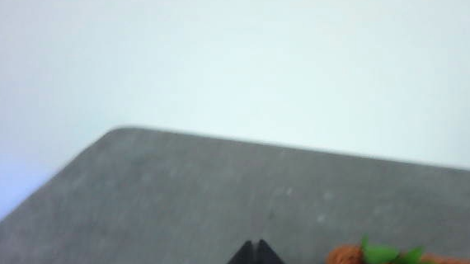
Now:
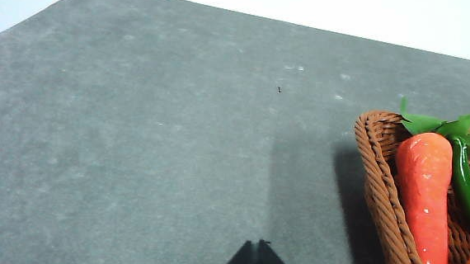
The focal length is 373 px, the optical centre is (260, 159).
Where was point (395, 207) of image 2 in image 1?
out of view
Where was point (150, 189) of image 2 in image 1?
out of view
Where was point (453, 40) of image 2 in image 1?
[421, 151]
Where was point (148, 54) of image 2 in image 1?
[161, 192]
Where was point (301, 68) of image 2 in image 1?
[289, 192]
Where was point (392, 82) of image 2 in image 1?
[369, 198]
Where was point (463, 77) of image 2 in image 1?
[433, 186]
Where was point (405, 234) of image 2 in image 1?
out of view
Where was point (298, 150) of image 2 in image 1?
out of view
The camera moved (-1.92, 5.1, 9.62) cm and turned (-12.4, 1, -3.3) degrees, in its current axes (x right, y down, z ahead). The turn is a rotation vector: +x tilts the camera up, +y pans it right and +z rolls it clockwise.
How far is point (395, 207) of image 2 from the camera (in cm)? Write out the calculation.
In image 1: out of view, so can't triangulate
Depth ≈ 22.5 cm
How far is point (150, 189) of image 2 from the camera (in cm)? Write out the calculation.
In image 1: out of view, so can't triangulate
Depth ≈ 29.1 cm
